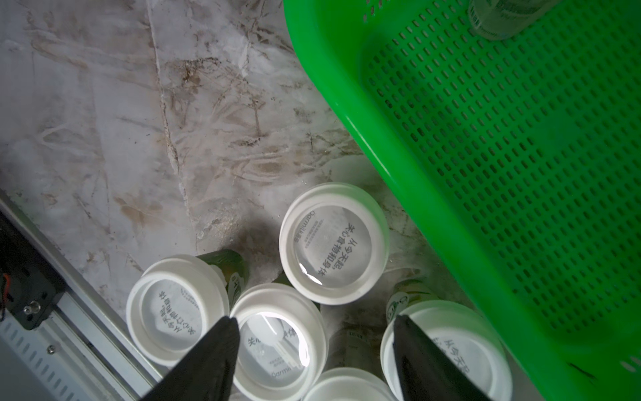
Suppose you drive the end effector forward by 30 centimetres. Would you still come up short of the green basket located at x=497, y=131? (yes/no)
Answer:
no
What is the two-direction offset between the gripper axis and the green basket (cm)? Count right and down as positive.
Answer:
14.8, -5.2
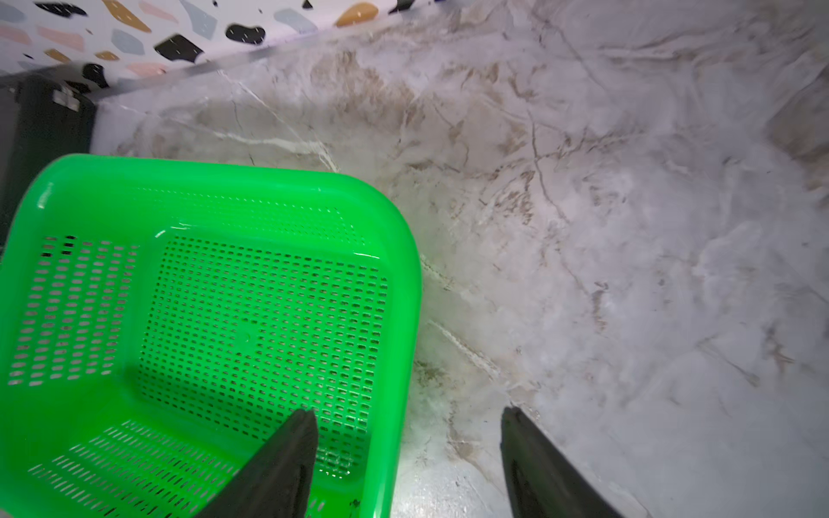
Suppose you drive the end effector forward by 8 centimetres. Would you still come up short of the green basket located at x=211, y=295? (yes/no)
Answer:
yes
